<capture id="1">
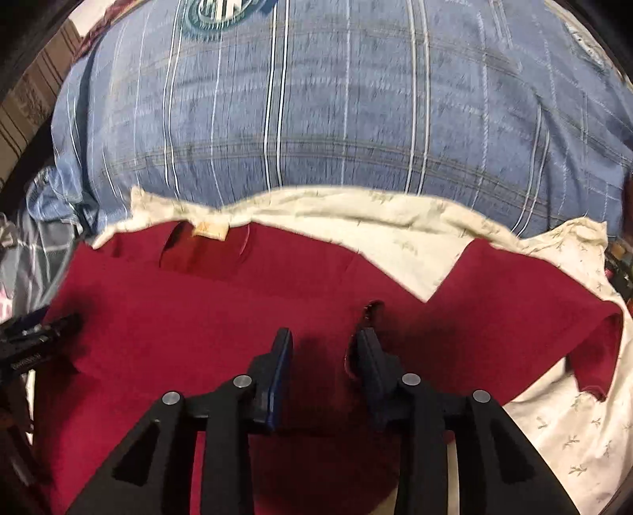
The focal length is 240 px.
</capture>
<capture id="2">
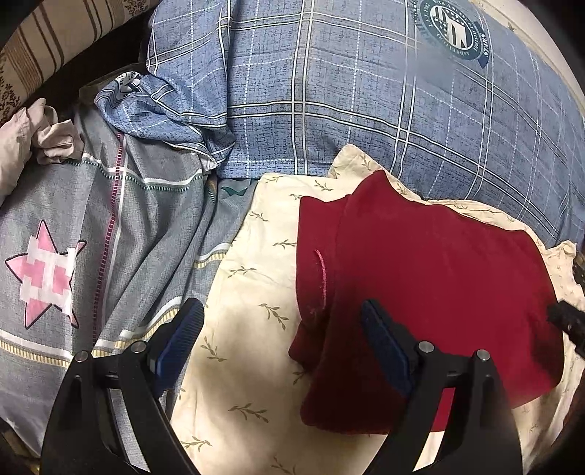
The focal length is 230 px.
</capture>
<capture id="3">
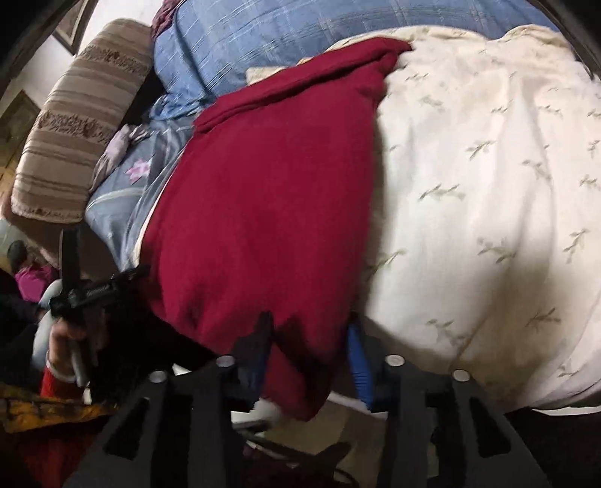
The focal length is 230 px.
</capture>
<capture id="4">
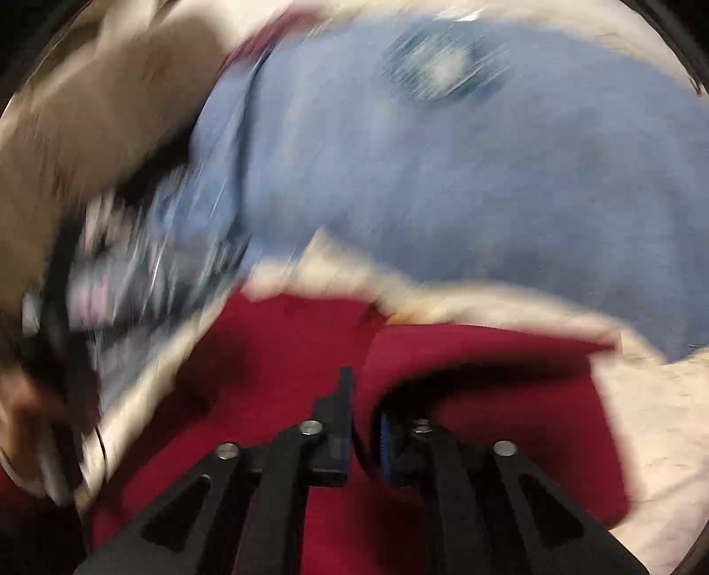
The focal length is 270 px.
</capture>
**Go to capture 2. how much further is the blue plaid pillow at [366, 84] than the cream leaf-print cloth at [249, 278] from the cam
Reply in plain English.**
About 0.048 metres further away.

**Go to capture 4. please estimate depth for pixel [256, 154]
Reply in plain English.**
That's 0.400 metres.

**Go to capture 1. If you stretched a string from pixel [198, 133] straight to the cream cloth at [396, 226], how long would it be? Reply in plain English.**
I get 0.259 metres.

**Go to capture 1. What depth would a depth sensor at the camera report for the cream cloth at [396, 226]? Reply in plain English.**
Estimated at 0.247 metres.

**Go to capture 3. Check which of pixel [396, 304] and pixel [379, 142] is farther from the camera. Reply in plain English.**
Pixel [379, 142] is further away.

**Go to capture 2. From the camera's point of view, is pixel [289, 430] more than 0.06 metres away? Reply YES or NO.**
YES

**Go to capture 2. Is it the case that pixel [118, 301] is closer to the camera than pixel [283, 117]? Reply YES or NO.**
YES

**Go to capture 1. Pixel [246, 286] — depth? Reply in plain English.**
Looks like 0.190 metres.

